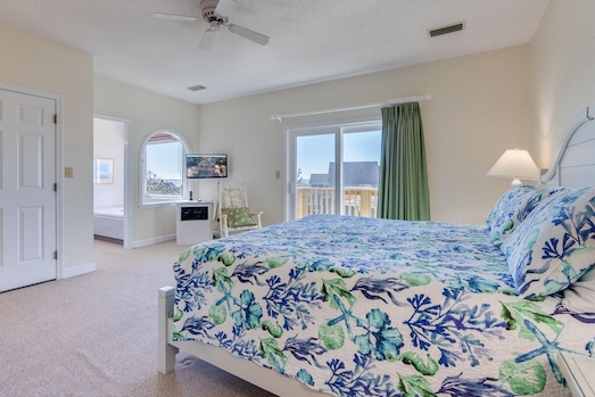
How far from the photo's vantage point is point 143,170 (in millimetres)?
4745

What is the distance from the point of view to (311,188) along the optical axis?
179 inches

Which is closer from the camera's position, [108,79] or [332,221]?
[332,221]

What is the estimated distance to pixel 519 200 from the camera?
1.72 meters

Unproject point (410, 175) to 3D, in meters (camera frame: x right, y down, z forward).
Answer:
(1.35, -0.28, 3.61)

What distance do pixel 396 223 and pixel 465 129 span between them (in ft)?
5.66

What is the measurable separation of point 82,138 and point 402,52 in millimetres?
3705

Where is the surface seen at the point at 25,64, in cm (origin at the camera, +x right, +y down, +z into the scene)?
(-267, -132, 282)

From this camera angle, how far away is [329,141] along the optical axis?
4373 mm

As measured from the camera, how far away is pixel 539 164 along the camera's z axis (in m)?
2.82

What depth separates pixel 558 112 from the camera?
2300mm

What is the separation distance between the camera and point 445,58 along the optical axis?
339 centimetres

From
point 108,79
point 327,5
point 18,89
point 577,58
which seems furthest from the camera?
point 108,79

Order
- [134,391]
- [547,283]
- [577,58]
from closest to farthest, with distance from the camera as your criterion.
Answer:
1. [547,283]
2. [134,391]
3. [577,58]

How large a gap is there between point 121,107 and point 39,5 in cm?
207

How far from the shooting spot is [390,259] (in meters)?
1.36

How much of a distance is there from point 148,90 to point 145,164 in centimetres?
118

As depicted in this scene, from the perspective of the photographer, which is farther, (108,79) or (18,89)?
(108,79)

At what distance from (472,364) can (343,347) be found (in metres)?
0.42

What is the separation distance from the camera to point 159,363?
1733 millimetres

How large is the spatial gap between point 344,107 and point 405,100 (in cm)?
82

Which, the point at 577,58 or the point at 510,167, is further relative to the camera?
the point at 510,167

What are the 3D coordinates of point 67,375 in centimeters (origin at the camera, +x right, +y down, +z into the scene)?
(-127, 98, 169)
